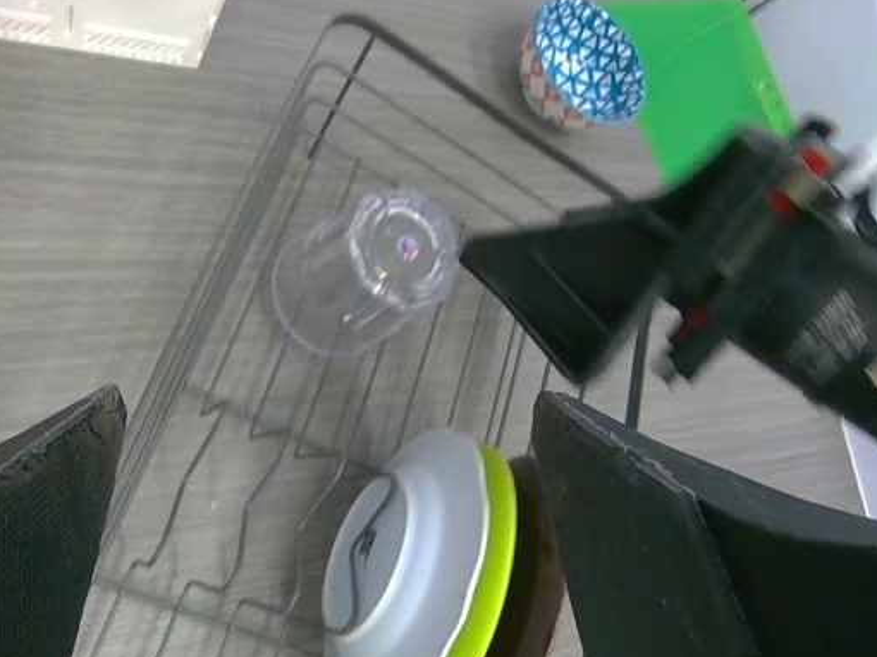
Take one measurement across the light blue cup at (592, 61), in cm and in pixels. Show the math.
True size: about 11.8 cm
Endpoints: (547, 1), (634, 117)
Apparent size = sqrt((634 - 547)^2 + (117 - 1)^2) = 145 px
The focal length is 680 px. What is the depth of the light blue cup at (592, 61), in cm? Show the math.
Distance = focal length * true size / apparent size = 680 * 11.8 / 145 = 55.3 cm
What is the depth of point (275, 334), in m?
0.424
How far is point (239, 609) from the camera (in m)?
0.372
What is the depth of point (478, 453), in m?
0.321
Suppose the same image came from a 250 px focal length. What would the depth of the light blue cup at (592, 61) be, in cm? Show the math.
Distance = focal length * true size / apparent size = 250 * 11.8 / 145 = 20.3 cm
